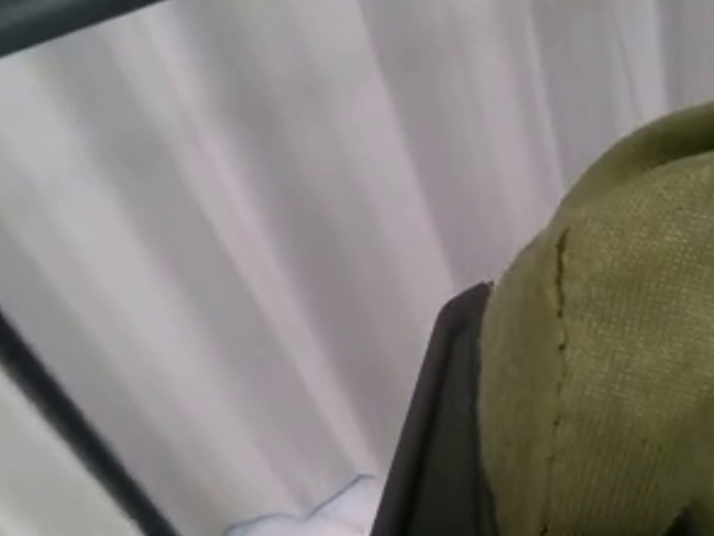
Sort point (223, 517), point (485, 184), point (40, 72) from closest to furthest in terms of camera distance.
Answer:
point (40, 72)
point (485, 184)
point (223, 517)

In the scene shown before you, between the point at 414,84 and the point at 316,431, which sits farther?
the point at 316,431

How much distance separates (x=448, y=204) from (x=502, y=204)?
93 mm

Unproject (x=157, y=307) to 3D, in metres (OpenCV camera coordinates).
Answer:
(-0.288, 0.060, 1.198)

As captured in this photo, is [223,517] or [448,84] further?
[223,517]

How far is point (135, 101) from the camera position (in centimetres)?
103.2

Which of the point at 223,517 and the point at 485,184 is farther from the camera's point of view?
the point at 223,517

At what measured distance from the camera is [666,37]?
1096mm

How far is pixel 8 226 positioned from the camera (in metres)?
1.10

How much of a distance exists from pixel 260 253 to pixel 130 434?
396mm

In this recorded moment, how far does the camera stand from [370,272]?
4.118ft

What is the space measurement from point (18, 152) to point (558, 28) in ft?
2.33

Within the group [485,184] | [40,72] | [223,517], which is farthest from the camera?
[223,517]

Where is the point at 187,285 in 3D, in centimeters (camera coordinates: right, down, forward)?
(-24.2, 2.8, 118.3)

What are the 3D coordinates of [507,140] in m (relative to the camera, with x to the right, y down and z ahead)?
(0.221, -0.182, 1.151)

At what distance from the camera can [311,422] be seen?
139.4cm

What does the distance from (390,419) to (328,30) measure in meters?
0.67

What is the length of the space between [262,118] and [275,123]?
18 millimetres

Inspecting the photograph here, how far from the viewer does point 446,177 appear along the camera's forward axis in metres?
1.17

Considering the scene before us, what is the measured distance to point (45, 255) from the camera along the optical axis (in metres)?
1.13

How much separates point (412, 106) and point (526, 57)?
16.8cm

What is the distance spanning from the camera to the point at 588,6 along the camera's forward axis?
3.474 ft

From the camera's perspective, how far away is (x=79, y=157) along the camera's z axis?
1.06m
